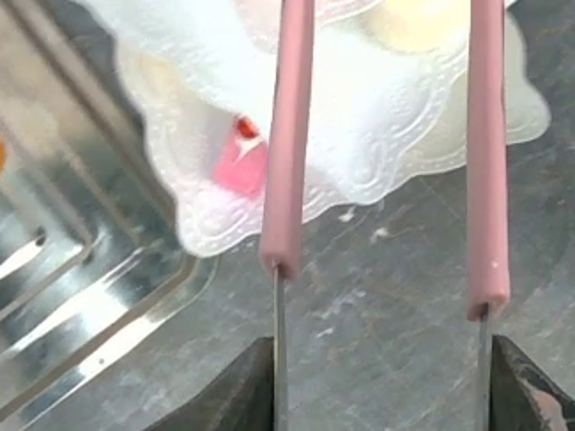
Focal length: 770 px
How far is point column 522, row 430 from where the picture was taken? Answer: 3.8 inches
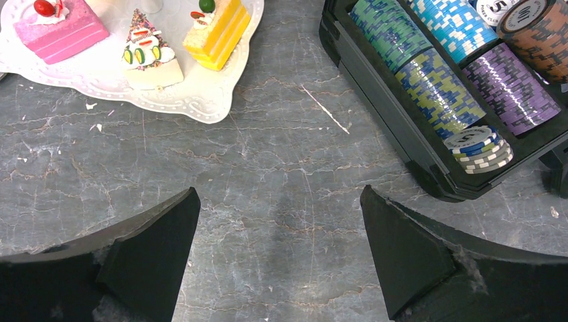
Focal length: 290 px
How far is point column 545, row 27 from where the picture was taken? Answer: 8.2 inches
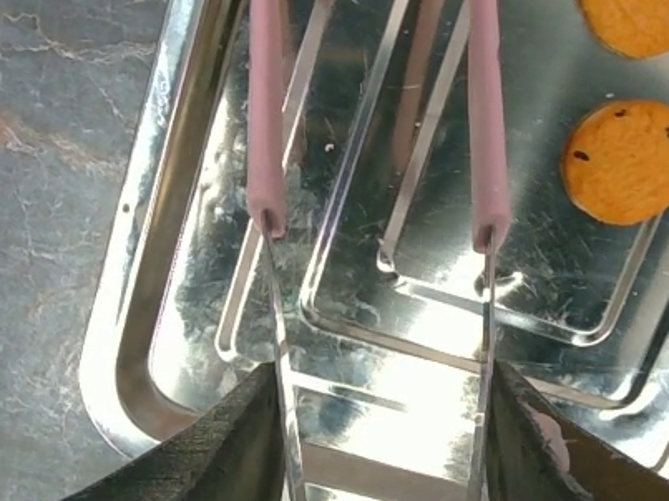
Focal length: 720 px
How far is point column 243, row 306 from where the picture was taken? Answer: 9.9 inches
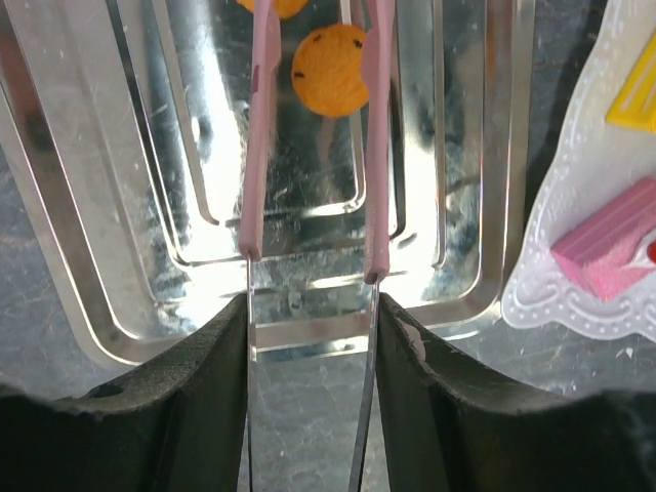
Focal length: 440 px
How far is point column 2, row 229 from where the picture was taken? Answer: 9.2 inches
